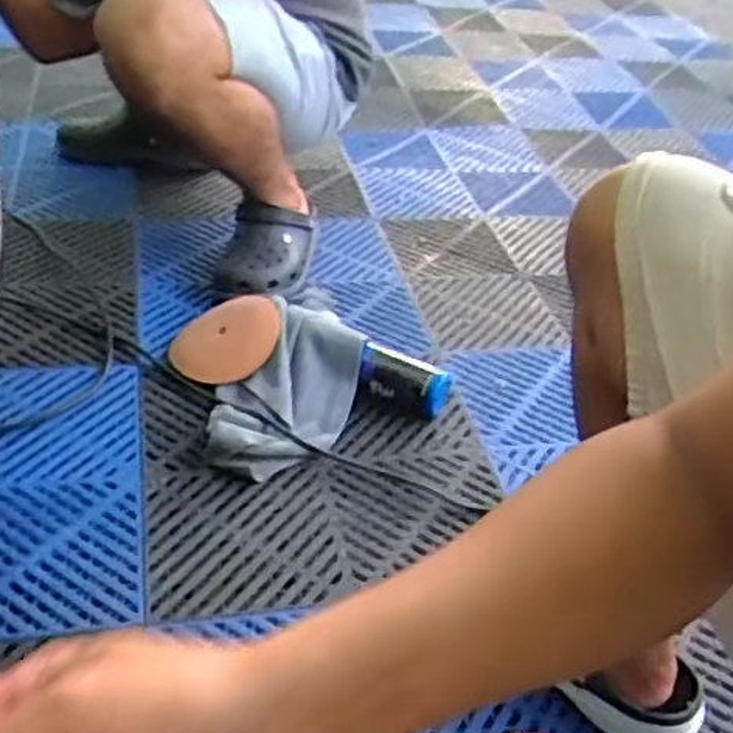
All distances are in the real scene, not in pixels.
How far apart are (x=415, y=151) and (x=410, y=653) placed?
1472 millimetres

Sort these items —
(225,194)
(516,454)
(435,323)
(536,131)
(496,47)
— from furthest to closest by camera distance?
(496,47), (536,131), (225,194), (435,323), (516,454)

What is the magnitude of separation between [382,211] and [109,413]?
0.653 meters

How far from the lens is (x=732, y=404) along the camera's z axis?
0.390 metres

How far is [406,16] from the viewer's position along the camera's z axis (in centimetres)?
219.9

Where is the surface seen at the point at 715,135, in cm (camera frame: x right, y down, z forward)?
(75.4, -49.9, 195.9)

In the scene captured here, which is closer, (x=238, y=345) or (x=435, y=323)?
(x=238, y=345)

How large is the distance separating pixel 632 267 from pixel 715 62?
2.112 meters

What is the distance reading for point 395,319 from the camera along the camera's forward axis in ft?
4.195

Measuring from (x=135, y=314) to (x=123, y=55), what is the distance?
36.2 cm

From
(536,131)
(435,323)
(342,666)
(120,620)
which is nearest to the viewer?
(342,666)

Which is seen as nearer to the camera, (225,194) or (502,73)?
(225,194)

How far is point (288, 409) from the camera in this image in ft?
3.426

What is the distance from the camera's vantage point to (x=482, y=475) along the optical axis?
1029 millimetres

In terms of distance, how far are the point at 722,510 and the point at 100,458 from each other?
744 millimetres

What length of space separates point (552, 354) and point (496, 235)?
14.01 inches

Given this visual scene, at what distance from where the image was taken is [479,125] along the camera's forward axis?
1844mm

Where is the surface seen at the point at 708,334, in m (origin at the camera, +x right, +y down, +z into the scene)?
(0.201, -0.019, 0.530)

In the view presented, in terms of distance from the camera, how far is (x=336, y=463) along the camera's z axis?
1.014 meters

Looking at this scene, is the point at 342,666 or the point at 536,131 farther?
the point at 536,131

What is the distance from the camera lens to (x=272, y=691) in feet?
1.009

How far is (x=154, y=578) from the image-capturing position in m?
0.873

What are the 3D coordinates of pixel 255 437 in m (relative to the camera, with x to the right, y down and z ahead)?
(-0.125, 0.079, 1.007)
